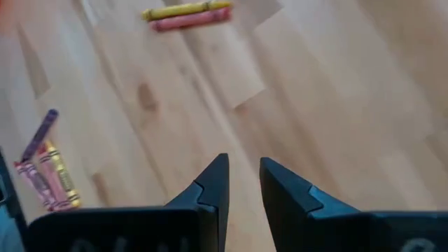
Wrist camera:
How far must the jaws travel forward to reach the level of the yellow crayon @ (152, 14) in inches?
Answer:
About 5.8 inches.
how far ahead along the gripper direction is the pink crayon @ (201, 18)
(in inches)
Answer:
About 5.1 inches.
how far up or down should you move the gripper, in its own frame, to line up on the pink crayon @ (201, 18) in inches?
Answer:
2.9 inches up.
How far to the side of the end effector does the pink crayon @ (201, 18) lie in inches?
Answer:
1.4 inches to the left.
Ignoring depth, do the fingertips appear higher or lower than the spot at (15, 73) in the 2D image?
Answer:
Lower.
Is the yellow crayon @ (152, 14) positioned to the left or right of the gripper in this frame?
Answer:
Left.
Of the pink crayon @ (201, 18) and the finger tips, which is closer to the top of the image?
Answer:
The pink crayon @ (201, 18).
